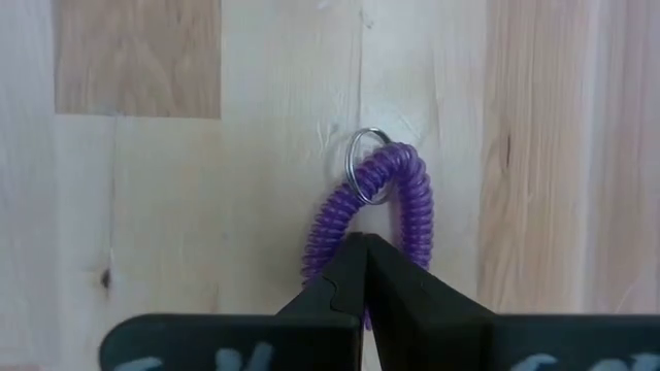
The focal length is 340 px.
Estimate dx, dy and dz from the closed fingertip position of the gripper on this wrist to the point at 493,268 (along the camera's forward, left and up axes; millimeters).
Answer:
(1, -43, -8)

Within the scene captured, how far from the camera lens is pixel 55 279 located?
93 millimetres

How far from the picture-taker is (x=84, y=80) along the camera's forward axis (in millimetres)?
91

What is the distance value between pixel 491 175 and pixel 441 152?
0.061 feet

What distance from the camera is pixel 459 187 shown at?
10.7 centimetres

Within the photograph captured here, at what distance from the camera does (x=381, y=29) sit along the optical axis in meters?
0.101

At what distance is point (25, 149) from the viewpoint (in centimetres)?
9.0

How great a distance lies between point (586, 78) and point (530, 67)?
0.82 inches

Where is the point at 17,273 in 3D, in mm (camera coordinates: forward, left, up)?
(92, 87, -24)

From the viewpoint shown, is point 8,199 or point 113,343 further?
point 8,199

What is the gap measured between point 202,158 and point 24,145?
0.047m

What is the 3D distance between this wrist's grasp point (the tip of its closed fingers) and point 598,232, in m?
0.082

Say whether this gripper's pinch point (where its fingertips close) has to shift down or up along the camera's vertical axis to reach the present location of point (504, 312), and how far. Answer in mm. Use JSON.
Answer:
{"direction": "down", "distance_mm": 24}

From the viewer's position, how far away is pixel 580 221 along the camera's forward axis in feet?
0.373

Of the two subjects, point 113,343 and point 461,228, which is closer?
point 113,343

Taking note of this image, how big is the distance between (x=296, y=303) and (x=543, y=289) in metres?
0.095

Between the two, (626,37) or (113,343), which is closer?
(113,343)

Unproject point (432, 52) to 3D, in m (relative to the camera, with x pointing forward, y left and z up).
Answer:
(0.103, -0.031, 0.042)

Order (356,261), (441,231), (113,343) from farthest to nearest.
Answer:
(441,231), (356,261), (113,343)

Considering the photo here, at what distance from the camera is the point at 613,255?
0.116 meters

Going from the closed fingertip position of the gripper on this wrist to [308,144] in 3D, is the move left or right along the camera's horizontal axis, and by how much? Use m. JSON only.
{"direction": "left", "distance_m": 0.017}

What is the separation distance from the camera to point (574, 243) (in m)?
0.114

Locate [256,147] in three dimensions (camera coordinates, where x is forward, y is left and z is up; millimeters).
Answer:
(98, 22, 12)

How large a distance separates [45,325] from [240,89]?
0.087 m

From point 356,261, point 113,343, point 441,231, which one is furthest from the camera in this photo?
point 441,231

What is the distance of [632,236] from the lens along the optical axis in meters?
0.117

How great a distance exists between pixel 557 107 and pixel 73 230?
15.3cm
